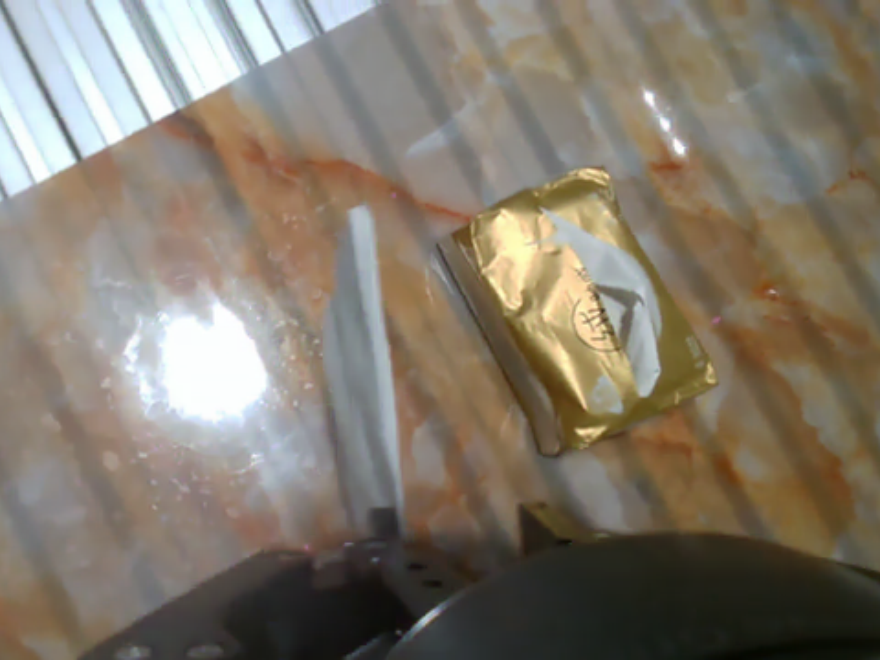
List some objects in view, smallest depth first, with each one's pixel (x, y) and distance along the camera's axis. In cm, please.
1. white paper: [627, 294], 42.2 cm
2. gold tissue pack: [585, 332], 42.4 cm

